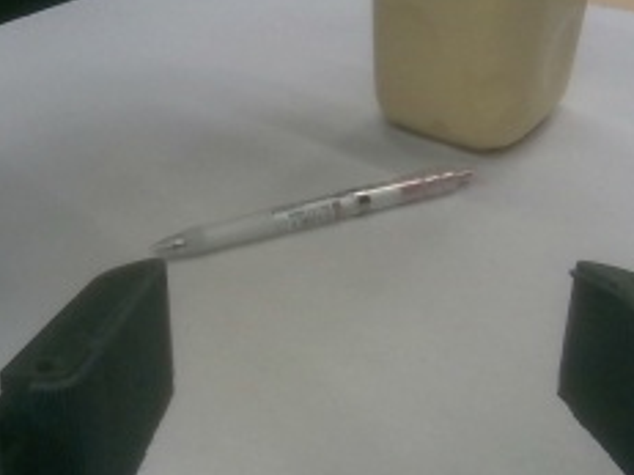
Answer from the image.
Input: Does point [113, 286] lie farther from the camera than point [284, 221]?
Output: No.
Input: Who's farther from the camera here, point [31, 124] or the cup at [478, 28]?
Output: Point [31, 124].
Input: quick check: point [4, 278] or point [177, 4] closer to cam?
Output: Point [4, 278].
